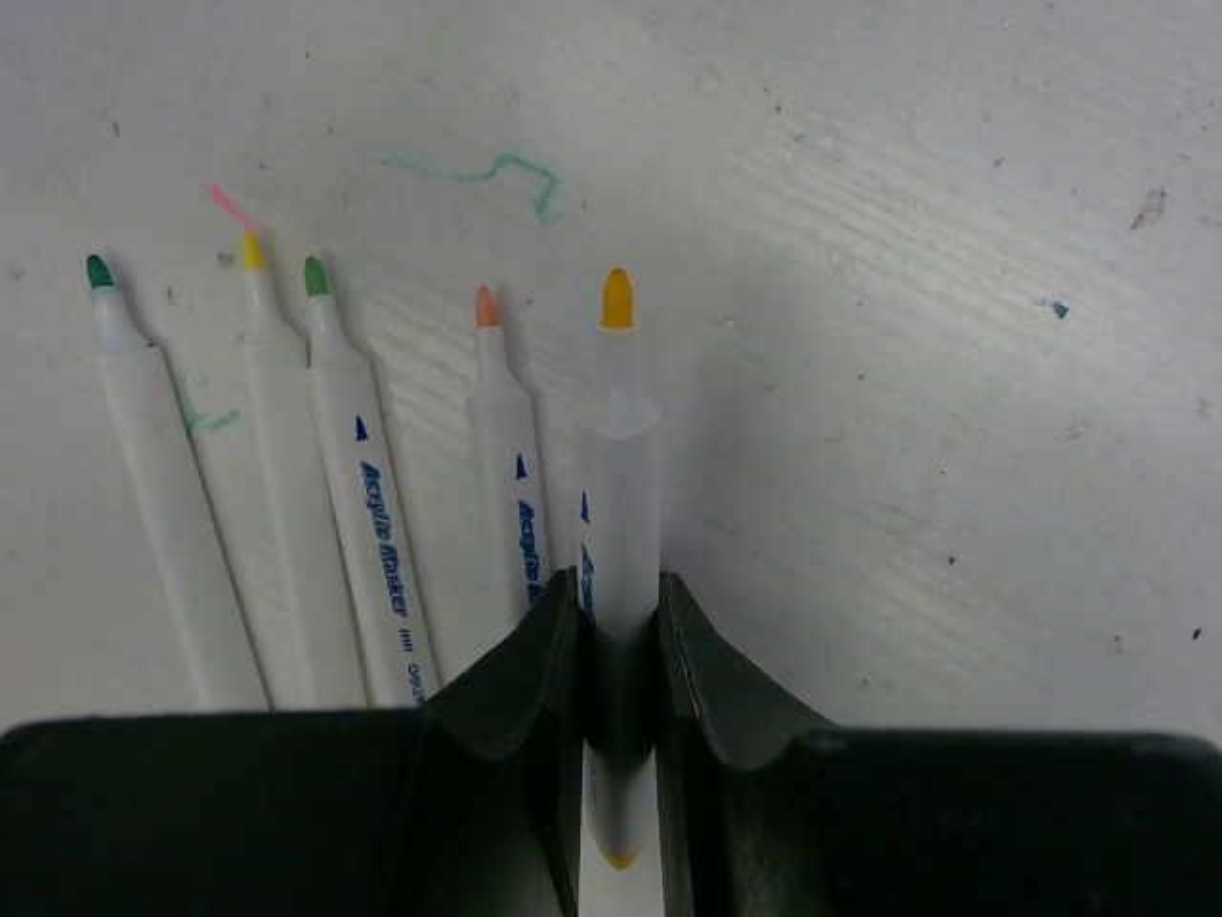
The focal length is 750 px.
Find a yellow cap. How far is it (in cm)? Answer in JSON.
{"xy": [617, 295], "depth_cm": 13.9}
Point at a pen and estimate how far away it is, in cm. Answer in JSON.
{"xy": [172, 501], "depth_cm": 15.8}
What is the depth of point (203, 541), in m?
0.162
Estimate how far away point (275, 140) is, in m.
0.144
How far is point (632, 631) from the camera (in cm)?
13.1
